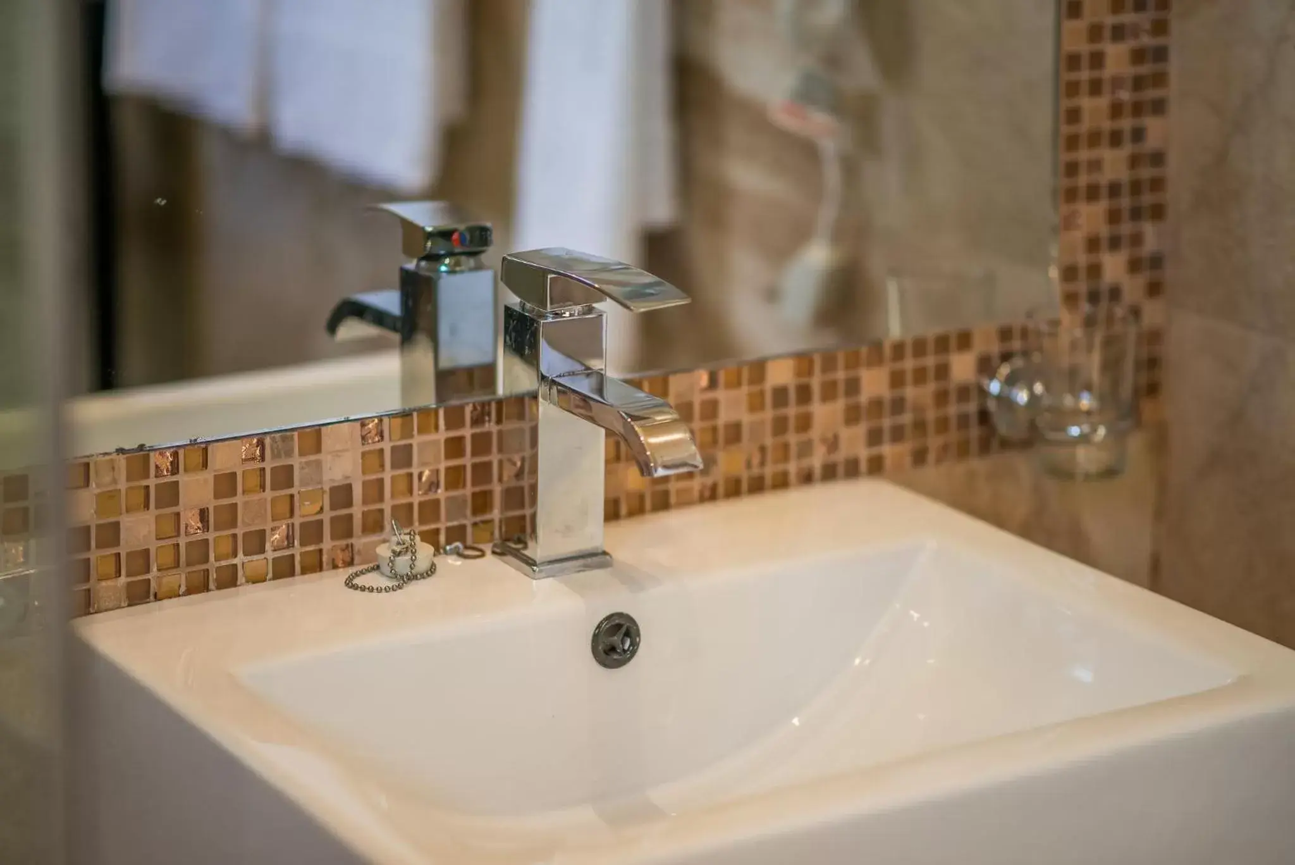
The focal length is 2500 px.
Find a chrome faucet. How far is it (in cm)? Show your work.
Location: (582, 400)
Endpoints: (576, 252), (584, 568)
Span in the image = sqrt((584 - 576)**2 + (568 - 252)**2) = 316 px
Physical span ~ 16.0 cm
Depth = focal length * physical span / span in the image = 2500 * 16.0 / 316 = 126.6 cm
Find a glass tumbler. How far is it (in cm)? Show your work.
Location: (1084, 389)
Endpoints: (1082, 478), (1087, 307)
Span in the image = sqrt((1087 - 1082)**2 + (478 - 307)**2) = 171 px
Physical span ~ 10.2 cm
Depth = focal length * physical span / span in the image = 2500 * 10.2 / 171 = 149.1 cm
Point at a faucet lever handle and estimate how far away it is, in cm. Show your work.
Location: (583, 281)
Endpoints: (500, 270), (692, 298)
Span in the image = sqrt((692 - 500)**2 + (298 - 270)**2) = 194 px
Physical span ~ 9.6 cm
Depth = focal length * physical span / span in the image = 2500 * 9.6 / 194 = 123.7 cm
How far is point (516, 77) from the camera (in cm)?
133.7
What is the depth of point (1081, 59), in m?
1.519
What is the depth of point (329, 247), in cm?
129.8
